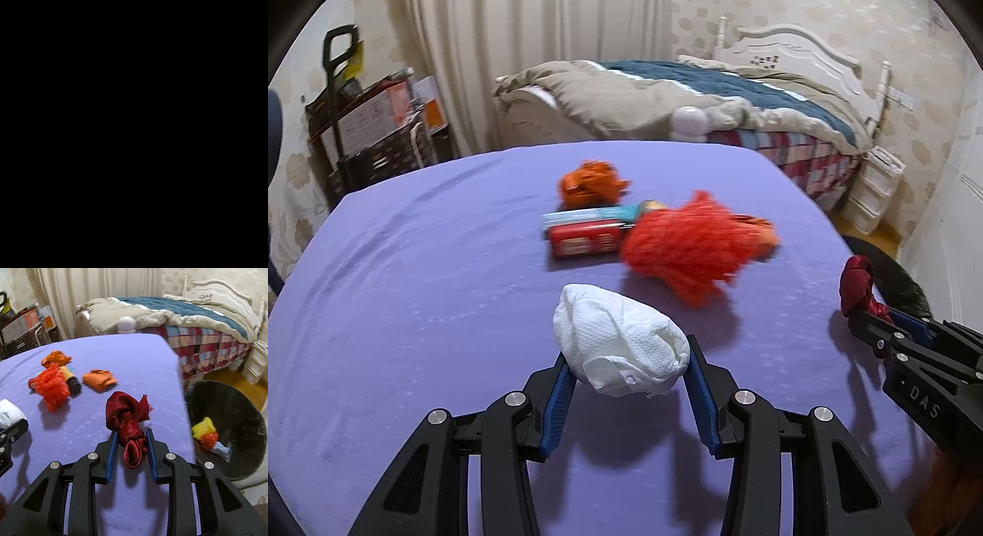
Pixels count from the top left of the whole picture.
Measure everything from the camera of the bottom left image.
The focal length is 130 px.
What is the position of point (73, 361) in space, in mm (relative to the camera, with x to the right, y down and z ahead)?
(-138, -93, 255)

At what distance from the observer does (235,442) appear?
0.291m

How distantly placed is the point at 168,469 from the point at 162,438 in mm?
66

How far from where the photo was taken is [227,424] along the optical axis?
0.319m

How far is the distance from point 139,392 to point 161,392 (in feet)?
0.102

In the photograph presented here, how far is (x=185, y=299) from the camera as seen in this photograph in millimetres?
1332

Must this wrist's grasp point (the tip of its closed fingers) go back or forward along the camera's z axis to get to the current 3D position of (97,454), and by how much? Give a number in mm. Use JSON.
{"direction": "back", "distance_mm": 52}

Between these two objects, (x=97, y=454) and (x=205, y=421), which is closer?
(x=97, y=454)

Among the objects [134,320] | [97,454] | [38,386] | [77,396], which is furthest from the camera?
[134,320]

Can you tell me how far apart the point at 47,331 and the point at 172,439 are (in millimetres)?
1779

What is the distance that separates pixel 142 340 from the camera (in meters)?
0.303

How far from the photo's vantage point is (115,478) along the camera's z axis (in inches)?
4.21

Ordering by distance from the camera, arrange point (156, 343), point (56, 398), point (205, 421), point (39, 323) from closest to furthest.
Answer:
point (56, 398) → point (156, 343) → point (205, 421) → point (39, 323)

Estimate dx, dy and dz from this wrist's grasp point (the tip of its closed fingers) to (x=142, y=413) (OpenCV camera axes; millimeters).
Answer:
(9, -25, -5)

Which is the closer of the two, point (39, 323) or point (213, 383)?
point (213, 383)

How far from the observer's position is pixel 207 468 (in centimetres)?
6.1

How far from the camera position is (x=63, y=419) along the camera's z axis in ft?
0.507

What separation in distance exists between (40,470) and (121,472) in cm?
10.0

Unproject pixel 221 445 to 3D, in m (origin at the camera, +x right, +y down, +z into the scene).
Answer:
(0.252, 0.125, 0.285)

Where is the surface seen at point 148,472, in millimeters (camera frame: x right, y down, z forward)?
(15, 69, 110)

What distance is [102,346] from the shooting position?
0.290 meters

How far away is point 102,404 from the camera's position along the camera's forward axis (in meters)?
0.170

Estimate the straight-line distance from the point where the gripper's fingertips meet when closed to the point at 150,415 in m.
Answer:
0.037

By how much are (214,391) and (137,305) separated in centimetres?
58.0

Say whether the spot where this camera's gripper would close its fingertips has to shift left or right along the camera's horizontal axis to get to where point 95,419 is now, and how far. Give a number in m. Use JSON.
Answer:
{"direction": "left", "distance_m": 0.048}

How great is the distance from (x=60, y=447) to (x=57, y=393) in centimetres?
6.7

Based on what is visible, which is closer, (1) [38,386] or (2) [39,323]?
(1) [38,386]
